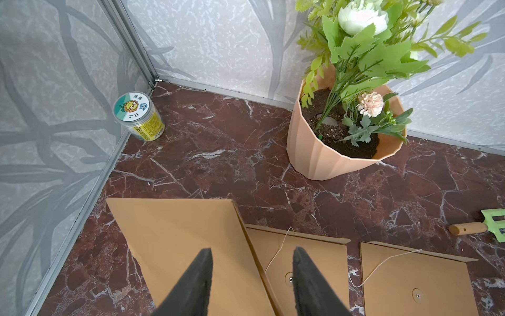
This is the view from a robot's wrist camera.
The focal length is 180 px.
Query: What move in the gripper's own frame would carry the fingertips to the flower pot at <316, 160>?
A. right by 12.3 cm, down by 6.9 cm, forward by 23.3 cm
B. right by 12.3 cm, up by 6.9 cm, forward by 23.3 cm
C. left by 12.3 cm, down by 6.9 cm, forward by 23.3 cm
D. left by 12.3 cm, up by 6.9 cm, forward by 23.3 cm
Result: A.
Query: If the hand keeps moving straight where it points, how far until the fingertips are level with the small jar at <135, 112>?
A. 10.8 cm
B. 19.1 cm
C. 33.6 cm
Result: C.
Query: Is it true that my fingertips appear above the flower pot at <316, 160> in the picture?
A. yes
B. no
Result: B.
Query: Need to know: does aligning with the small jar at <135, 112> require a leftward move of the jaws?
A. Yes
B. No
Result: A.
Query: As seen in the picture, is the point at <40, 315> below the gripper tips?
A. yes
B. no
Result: A.
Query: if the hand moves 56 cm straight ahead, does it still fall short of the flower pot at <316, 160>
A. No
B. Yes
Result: A.
